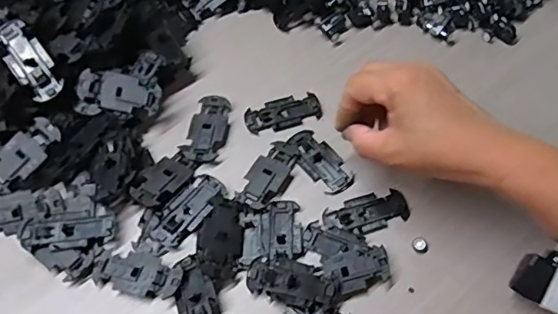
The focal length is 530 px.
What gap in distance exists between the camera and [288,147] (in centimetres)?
44.4

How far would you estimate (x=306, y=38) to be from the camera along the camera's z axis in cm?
52.0

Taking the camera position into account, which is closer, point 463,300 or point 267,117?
point 463,300

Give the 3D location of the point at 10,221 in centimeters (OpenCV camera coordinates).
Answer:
(-20.0, 5.1, 43.7)

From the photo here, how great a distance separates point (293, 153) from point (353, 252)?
10.1 centimetres

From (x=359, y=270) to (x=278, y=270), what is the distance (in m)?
0.058

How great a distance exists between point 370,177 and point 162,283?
17.7 cm

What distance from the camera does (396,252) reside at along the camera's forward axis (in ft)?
1.259

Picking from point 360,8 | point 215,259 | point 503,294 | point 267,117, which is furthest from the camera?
point 360,8

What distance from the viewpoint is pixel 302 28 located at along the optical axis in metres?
0.527

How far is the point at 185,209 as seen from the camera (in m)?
0.423

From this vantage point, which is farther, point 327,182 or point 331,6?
point 331,6

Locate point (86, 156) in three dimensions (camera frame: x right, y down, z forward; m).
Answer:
(-0.148, 0.002, 0.450)

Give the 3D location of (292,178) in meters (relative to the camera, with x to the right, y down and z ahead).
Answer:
(0.012, 0.018, 0.431)

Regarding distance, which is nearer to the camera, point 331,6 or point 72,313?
point 72,313

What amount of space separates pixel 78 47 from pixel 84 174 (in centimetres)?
10.6

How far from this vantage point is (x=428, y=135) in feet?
1.128

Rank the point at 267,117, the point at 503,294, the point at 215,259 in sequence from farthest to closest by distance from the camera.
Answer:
the point at 267,117 > the point at 215,259 > the point at 503,294

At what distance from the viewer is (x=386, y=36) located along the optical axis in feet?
1.676

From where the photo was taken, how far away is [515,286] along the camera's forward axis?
0.333 meters

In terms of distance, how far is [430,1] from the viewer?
0.513 m

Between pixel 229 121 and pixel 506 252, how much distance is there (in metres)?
0.253

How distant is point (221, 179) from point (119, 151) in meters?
0.081
